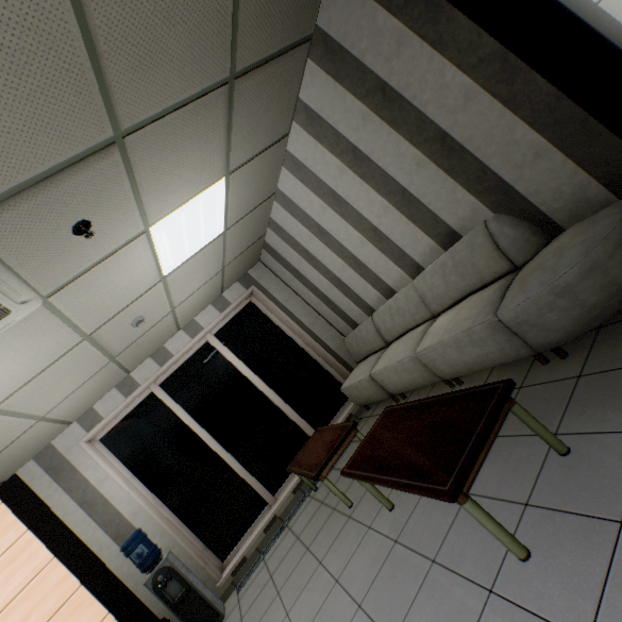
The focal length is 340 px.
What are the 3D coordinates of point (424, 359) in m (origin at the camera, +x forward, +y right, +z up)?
(3.74, 1.24, -0.54)

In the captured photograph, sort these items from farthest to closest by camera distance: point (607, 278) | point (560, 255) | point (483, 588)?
point (560, 255) → point (607, 278) → point (483, 588)

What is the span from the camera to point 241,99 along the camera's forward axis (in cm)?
283

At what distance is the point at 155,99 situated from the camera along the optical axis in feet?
7.11

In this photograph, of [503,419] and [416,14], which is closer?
[503,419]

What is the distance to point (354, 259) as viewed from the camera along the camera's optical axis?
4725 mm

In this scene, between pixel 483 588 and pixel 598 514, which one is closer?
pixel 598 514

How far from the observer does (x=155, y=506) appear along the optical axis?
4.84 m

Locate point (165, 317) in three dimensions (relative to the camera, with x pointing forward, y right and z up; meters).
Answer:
(4.79, -2.08, -0.09)

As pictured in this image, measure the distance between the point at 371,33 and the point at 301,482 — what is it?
5.60 m

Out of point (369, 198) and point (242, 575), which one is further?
point (242, 575)

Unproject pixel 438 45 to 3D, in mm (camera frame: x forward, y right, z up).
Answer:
(2504, 910, 1903)

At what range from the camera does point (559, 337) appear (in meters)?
2.53

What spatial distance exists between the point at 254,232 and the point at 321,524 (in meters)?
4.06

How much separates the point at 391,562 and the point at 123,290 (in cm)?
338

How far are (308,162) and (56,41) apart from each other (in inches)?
111

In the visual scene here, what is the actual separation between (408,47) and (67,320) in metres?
3.64

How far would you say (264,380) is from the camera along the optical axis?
236 inches

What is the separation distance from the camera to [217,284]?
5.57m

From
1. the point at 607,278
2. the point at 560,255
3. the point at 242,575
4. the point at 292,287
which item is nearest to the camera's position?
the point at 607,278

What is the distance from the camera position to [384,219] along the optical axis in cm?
391

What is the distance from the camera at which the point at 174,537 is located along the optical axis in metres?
4.65

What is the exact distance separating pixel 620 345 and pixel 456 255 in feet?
4.99
